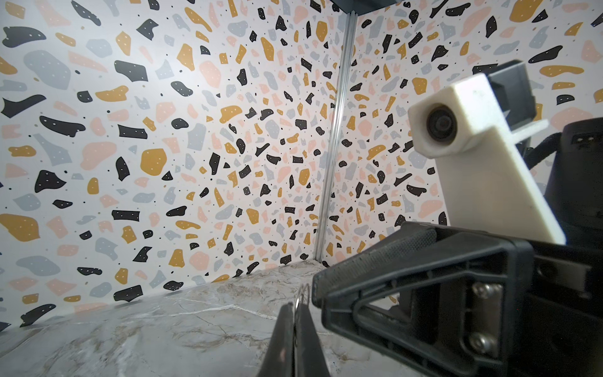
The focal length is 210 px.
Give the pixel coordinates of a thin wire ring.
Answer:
[297,302]

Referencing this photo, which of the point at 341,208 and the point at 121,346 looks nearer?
the point at 121,346

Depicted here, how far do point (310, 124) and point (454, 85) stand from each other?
761mm

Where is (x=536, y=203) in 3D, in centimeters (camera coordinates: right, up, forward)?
(10.8, -0.2, 9.4)

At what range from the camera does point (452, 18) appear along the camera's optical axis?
622mm

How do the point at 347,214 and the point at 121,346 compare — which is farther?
the point at 347,214

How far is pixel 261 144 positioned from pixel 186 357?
0.553 m

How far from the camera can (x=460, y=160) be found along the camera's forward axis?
0.378 feet

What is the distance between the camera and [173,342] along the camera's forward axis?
1.398 ft

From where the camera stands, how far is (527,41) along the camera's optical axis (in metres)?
0.511

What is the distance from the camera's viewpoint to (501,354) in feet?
0.281

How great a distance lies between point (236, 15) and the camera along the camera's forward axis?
593 mm

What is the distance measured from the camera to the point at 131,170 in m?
0.502

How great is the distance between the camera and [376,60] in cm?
78.1

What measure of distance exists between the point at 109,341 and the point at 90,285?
0.523 ft

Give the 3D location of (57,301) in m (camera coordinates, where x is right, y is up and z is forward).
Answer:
(-0.525, -0.210, 0.459)

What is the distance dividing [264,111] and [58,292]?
66.3cm

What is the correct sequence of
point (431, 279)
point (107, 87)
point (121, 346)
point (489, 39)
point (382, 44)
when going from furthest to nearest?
point (382, 44)
point (489, 39)
point (107, 87)
point (121, 346)
point (431, 279)
